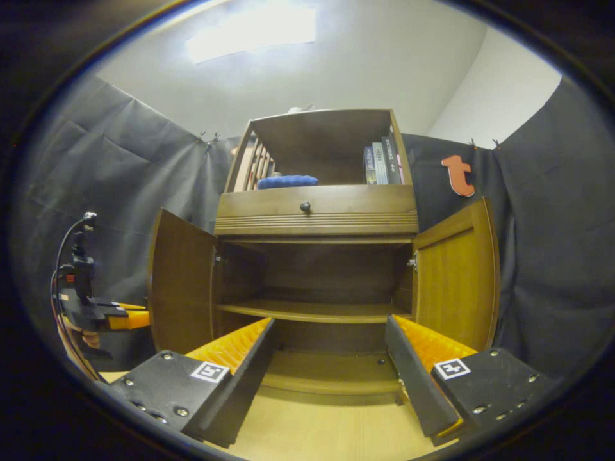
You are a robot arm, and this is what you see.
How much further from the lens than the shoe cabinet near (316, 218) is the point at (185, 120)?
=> 66.3 inches.
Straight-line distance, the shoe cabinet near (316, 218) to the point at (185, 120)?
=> 120.5 inches.
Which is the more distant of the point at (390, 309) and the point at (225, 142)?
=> The point at (225, 142).
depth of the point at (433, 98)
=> 68.6 inches.
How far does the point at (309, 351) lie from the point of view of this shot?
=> 30.5 inches.
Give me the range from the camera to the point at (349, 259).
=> 33.8 inches.
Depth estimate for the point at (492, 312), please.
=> 5.7 inches.
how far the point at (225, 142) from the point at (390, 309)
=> 52.1 inches.
